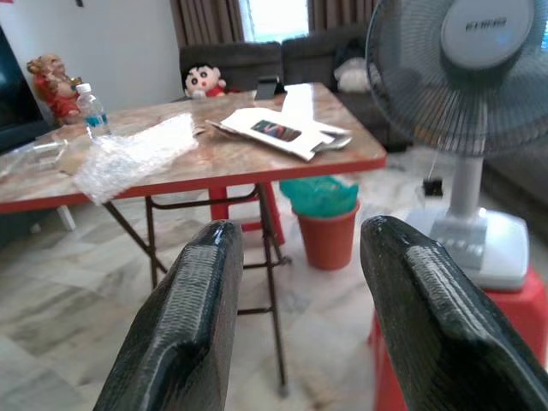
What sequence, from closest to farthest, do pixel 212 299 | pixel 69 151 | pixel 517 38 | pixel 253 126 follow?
1. pixel 212 299
2. pixel 517 38
3. pixel 253 126
4. pixel 69 151

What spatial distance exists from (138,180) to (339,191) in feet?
2.825

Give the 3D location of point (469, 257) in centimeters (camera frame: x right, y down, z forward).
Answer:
(36.1, 9.9, 65.2)

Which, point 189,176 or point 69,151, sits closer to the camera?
point 189,176

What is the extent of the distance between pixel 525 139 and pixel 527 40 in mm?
133

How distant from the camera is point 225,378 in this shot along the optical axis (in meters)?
0.073

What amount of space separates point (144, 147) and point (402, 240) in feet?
1.894

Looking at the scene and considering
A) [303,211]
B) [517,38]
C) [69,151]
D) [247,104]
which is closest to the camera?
[517,38]

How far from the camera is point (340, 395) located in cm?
94.9

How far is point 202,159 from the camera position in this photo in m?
0.610

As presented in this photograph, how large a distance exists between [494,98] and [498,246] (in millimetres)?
324

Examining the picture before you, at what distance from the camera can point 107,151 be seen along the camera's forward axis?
0.585 metres

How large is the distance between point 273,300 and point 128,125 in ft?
2.175

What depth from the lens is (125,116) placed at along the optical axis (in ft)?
3.788

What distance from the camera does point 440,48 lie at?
487 mm

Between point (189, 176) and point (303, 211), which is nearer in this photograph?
point (189, 176)

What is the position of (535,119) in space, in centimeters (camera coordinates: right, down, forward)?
(35.3, -11.6, 47.6)

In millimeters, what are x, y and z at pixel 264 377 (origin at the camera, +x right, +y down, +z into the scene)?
(-39, 512, 1031)

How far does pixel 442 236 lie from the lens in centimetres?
71.2

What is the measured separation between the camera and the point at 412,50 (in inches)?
20.35

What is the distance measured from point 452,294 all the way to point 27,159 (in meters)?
0.937

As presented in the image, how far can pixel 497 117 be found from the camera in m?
0.496
